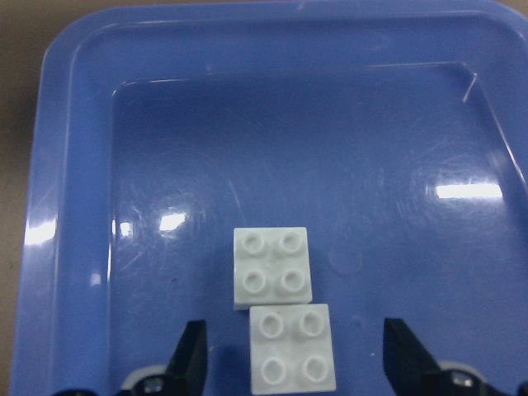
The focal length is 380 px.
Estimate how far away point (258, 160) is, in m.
0.20
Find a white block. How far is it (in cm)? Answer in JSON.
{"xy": [292, 355], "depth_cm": 14.9}
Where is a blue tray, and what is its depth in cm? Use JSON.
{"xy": [364, 123], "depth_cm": 21.9}
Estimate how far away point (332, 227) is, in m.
0.19
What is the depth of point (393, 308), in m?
0.18
